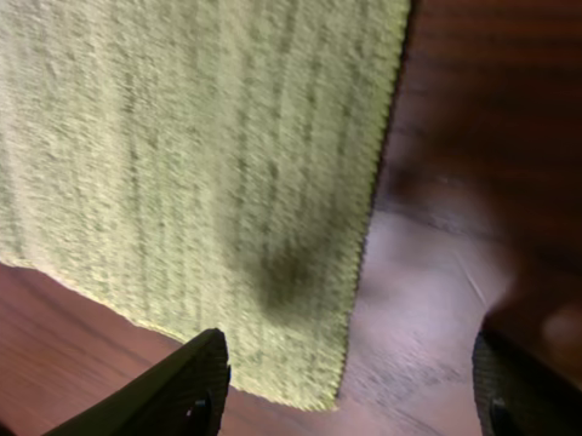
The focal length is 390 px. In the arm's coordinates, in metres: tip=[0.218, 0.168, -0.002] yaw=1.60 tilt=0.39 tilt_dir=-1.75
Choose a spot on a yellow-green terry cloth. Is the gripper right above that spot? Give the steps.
Yellow-green terry cloth: at (173, 120)
Going straight down, the gripper lands at: (365, 327)
Gap right in the picture ≈ -0.056 m
Gap up in the picture ≈ 0.053 m
Picture right, in the arm's axes = (cos(yaw), sin(yaw)) = (cos(1.60), sin(1.60)) = (-0.029, 1.000)
Picture up, in the arm's axes = (-sin(yaw), cos(yaw)) = (-1.000, -0.029)
Move = gap right × picture right + gap up × picture up = -0.056 × (-0.029, 1.000) + 0.053 × (-1.000, -0.029) = (-0.051, -0.058) m
Goal = tip + move = (0.218, 0.168) + (-0.051, -0.058) = (0.167, 0.110) m
Distance to move = √((-0.051)² + (-0.058)²) = 0.077 m
Lined up (within 0.02 m)? 0.077 ≥ 0.02, so no
